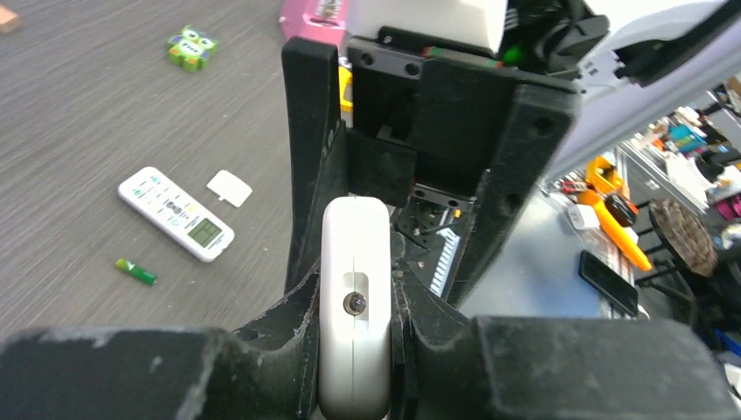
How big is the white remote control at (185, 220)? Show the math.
True size ≈ 13.2 cm
Edge pixels: (130, 177), (222, 249)
Size in the image = √((222 − 130)² + (249 − 177)²) = 117 px
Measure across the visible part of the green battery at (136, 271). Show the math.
True size ≈ 4.3 cm
Edge pixels: (117, 261), (155, 282)
Size in the image = √((155 − 117)² + (282 − 261)²) = 43 px
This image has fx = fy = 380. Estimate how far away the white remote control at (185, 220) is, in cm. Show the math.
Depth = focal length × true size / size in the image = 380 × 13.2 / 117 = 42.9 cm
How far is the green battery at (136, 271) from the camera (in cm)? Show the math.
Depth = focal length × true size / size in the image = 380 × 4.3 / 43 = 38.0 cm
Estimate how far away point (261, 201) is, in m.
0.52
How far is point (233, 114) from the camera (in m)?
0.56
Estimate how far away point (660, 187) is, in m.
1.22
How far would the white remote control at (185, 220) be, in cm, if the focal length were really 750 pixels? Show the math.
Depth = focal length × true size / size in the image = 750 × 13.2 / 117 = 84.6 cm
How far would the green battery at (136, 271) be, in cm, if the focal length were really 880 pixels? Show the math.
Depth = focal length × true size / size in the image = 880 × 4.3 / 43 = 88.0 cm
